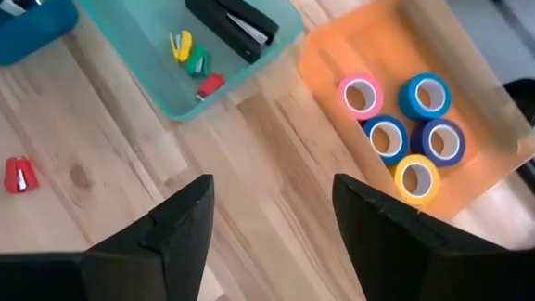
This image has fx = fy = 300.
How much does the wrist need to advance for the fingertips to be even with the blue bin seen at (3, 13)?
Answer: 0.293 meters
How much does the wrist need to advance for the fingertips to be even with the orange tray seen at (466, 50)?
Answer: 0.298 meters
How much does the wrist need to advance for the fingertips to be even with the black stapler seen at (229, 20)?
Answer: 0.299 meters
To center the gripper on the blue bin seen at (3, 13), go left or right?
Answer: Left
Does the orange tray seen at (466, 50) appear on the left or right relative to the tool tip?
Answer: Right
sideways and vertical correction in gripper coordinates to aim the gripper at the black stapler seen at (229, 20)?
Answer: Left: 0.034 meters and up: 0.057 meters
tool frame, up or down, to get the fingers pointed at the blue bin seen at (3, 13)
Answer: Up
